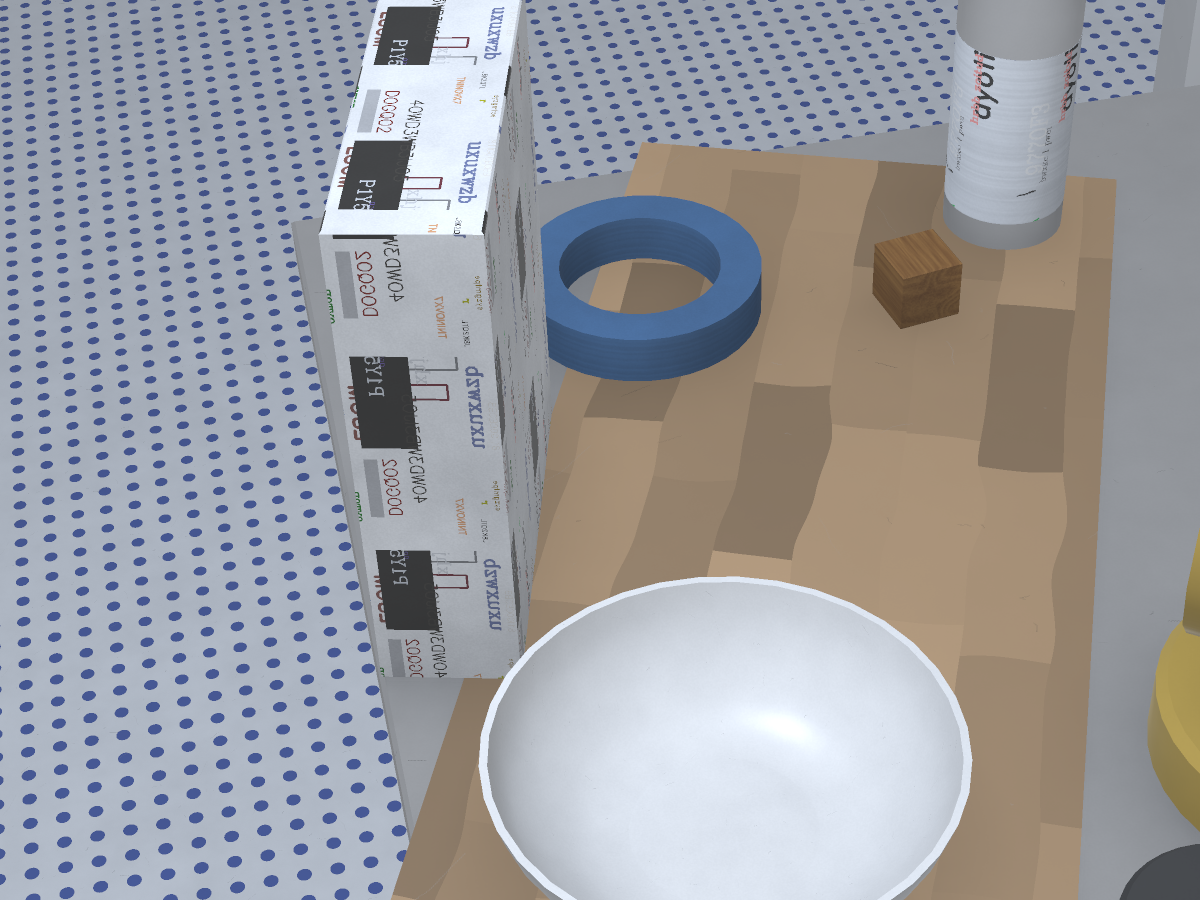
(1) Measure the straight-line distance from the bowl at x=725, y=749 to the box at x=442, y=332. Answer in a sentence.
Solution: My estimate is 20.0 cm.
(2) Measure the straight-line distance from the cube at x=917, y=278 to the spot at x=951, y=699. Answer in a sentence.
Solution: My estimate is 28.4 cm.
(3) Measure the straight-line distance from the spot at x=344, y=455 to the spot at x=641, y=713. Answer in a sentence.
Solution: My estimate is 21.6 cm.
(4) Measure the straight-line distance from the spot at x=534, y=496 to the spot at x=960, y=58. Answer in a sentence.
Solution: My estimate is 30.2 cm.
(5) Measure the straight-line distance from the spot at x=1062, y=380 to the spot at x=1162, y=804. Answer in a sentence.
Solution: My estimate is 24.9 cm.
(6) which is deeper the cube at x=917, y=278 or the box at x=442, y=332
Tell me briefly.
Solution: The cube.
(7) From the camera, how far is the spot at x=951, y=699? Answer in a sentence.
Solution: The camera is 83.5 cm from the spot at x=951, y=699.
